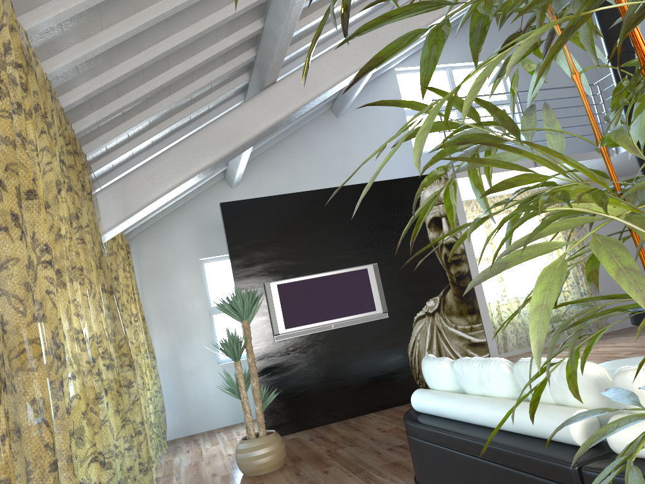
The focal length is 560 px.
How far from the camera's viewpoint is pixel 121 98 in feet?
12.7

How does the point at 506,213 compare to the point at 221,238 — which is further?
the point at 506,213

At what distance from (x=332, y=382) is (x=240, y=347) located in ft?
5.98

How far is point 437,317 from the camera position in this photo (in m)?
6.60

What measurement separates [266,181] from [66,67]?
5.16 meters

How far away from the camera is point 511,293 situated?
13.7 metres

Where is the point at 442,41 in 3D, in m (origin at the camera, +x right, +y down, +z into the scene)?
(0.19, -0.32, 0.88)

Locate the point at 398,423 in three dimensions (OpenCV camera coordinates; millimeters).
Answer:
(729, 1746, 5367)

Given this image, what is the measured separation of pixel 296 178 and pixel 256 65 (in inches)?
140

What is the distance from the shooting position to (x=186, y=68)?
4.03 metres

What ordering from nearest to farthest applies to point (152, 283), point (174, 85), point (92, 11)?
point (92, 11) < point (174, 85) < point (152, 283)

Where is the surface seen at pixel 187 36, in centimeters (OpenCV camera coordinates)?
(-88, -133, 362)

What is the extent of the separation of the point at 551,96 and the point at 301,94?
6413mm

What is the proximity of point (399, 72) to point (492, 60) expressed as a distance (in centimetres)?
904

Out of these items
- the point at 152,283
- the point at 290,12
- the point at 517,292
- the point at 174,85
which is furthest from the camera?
the point at 517,292

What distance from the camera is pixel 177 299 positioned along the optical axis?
24.7 feet

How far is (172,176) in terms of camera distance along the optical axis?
454 cm

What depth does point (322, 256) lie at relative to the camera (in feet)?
21.0

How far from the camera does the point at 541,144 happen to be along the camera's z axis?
944cm

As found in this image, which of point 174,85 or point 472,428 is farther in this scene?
point 174,85

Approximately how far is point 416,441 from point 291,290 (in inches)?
135

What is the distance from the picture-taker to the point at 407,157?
877cm

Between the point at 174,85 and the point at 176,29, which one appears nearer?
the point at 176,29
